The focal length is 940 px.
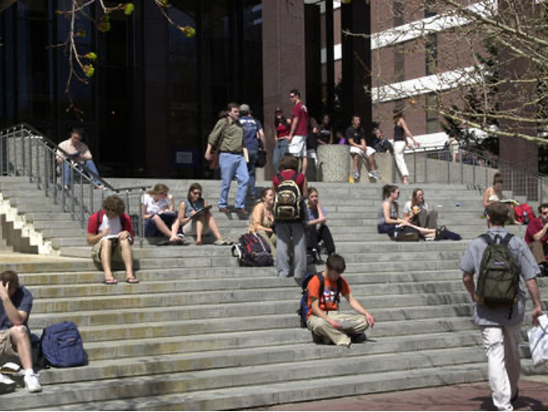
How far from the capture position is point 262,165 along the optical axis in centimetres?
1810

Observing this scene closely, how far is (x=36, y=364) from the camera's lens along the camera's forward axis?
30.8 feet

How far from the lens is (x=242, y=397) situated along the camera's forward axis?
29.7ft

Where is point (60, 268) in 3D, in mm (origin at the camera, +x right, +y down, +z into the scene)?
(-2716, 789, 12054)

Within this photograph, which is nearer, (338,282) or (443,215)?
(338,282)

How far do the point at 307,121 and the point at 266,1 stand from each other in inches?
156

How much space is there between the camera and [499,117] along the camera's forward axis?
33.9ft

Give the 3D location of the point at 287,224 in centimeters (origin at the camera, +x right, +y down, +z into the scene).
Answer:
(18, 24, 1270)

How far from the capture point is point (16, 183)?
55.6 ft

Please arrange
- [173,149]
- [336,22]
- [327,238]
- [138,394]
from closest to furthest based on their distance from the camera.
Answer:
[138,394] → [327,238] → [173,149] → [336,22]

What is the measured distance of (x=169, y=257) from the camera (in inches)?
529

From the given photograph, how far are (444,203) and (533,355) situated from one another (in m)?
12.4

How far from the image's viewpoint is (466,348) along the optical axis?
11820 mm

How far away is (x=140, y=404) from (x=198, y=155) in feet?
73.4

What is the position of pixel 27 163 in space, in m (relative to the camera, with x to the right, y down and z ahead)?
(-4.47, -0.76, 17.19)

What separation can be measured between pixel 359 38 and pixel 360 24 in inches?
19.3

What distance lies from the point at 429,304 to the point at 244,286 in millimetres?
2633

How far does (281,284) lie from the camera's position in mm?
12812

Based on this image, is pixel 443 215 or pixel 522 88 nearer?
pixel 522 88

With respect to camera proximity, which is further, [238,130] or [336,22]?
[336,22]

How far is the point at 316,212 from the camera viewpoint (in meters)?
14.3

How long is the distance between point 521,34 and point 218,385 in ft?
16.0

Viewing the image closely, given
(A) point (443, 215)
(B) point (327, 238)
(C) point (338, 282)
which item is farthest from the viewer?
(A) point (443, 215)
